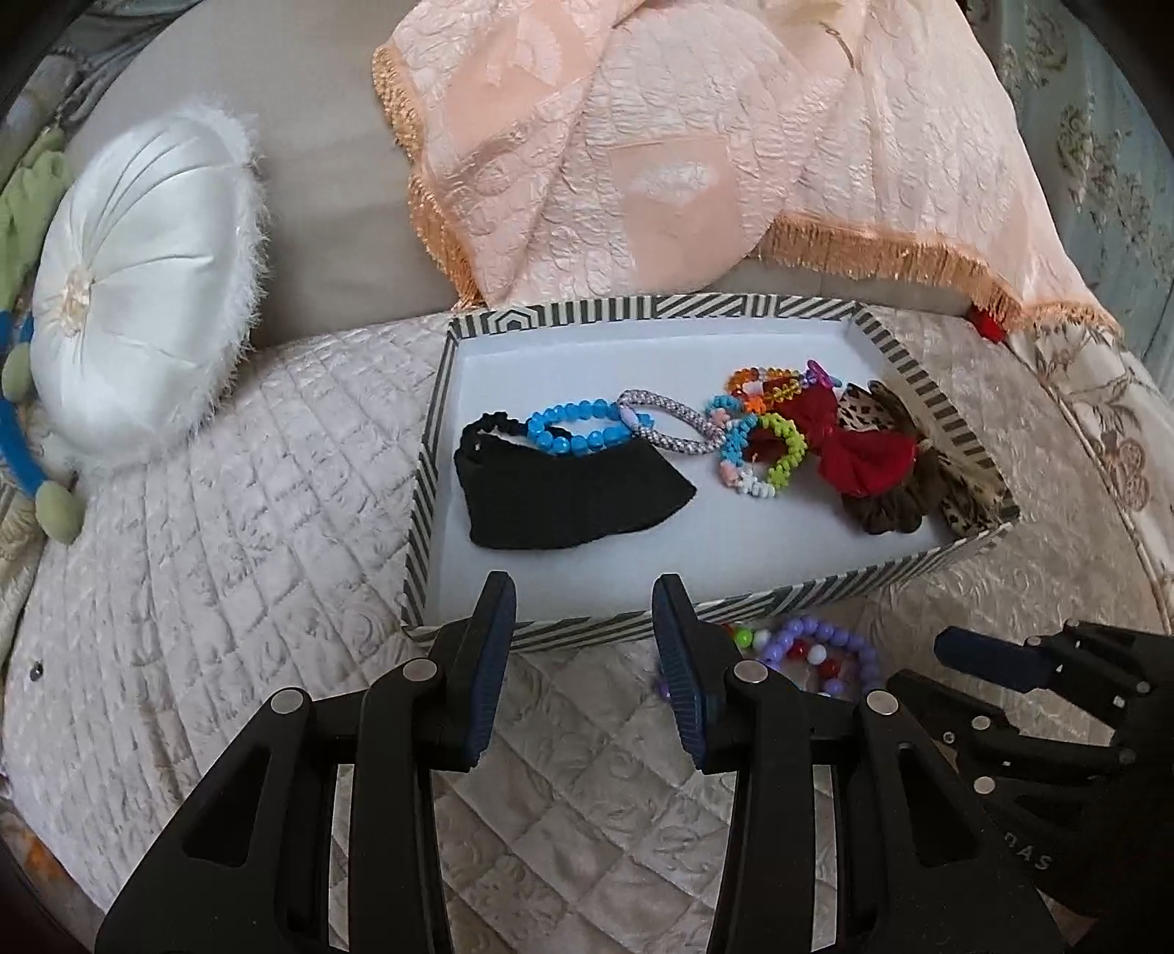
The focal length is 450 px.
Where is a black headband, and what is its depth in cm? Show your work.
Location: (527, 498)
Edge pixels: (457, 473), (672, 515)
Size in the image = sqrt((672 - 457)^2 + (515 - 473)^2) = 219 px
True size: about 10.0 cm
Distance = focal length * true size / size in the image = 450 * 10.0 / 219 = 20.5 cm
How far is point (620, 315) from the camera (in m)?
0.314
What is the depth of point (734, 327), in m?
0.325
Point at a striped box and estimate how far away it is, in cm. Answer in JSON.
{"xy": [585, 630], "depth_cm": 16.6}
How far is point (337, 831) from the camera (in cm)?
12.8
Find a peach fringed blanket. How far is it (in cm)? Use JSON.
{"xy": [588, 147], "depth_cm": 30.5}
